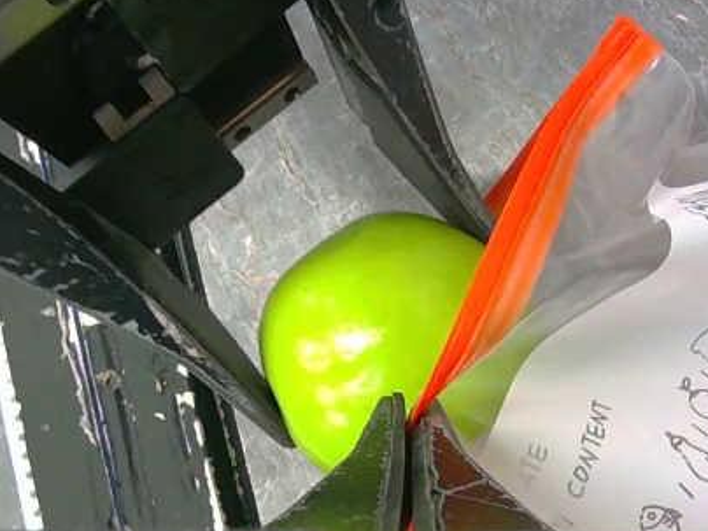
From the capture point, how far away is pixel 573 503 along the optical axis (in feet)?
0.417

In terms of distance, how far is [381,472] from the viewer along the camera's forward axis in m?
0.097

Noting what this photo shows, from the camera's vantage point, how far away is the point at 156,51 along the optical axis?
16.7 cm

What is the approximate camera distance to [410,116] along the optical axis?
0.578 ft

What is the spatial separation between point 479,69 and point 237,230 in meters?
0.139

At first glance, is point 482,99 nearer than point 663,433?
No

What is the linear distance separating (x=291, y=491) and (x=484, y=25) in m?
0.230

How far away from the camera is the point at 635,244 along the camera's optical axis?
143 mm

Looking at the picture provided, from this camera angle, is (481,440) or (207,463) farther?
(207,463)

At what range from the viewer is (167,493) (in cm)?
35.0

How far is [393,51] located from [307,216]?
167 mm

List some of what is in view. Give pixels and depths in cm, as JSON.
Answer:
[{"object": "zip strip", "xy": [533, 228], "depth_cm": 13.1}]

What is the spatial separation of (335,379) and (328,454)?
0.072 feet

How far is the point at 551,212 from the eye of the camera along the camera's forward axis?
136 mm

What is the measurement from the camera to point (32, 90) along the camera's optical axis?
16.9 centimetres

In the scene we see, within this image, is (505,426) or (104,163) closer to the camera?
(505,426)

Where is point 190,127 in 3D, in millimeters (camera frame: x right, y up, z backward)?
(-44, 37, -195)

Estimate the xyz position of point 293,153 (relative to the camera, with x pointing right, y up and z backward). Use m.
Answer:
(-0.028, 0.053, -0.338)
